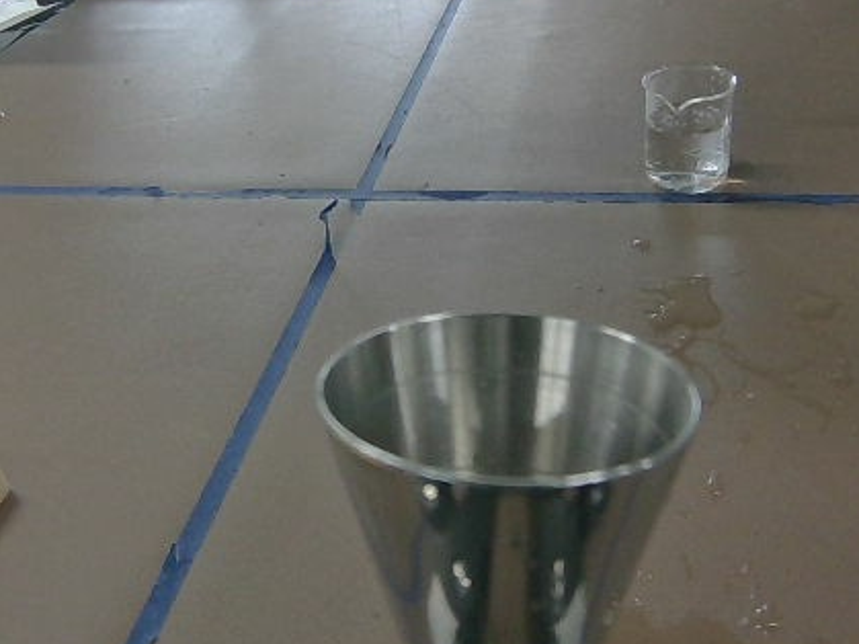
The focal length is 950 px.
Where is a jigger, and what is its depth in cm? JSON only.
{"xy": [525, 550], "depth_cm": 17.4}
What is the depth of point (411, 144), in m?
0.62
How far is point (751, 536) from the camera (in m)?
0.33
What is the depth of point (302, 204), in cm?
56.8
